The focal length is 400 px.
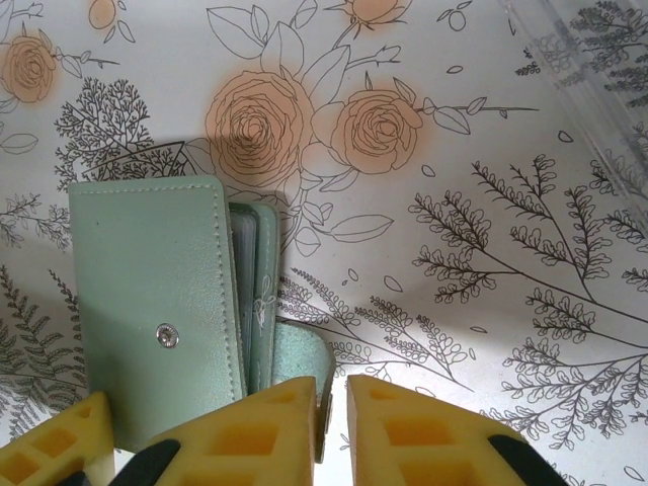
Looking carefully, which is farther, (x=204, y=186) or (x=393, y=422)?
(x=204, y=186)

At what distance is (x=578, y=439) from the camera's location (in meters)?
0.116

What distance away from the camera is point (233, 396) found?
0.125 meters

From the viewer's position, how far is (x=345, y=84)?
12.4 centimetres

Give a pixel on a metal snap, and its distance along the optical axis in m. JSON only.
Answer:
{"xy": [165, 335], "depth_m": 0.131}

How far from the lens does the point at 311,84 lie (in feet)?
0.417

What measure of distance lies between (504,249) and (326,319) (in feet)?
0.199

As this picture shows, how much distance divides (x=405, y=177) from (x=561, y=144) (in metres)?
0.044

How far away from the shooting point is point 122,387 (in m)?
0.144

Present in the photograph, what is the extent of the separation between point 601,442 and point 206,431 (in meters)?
0.115

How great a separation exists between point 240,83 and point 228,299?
2.87 inches

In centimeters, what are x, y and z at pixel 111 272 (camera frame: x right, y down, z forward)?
(-7.4, 1.0, 13.5)

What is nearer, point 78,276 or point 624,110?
point 624,110

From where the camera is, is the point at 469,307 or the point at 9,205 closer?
the point at 469,307

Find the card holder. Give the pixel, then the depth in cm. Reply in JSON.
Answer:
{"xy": [152, 293], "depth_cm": 13.0}

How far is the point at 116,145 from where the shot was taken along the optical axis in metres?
0.152

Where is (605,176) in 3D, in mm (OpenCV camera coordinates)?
(76, -18, 106)

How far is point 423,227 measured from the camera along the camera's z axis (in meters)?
0.122

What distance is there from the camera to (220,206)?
0.114 metres

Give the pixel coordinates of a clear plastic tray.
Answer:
(597, 91)
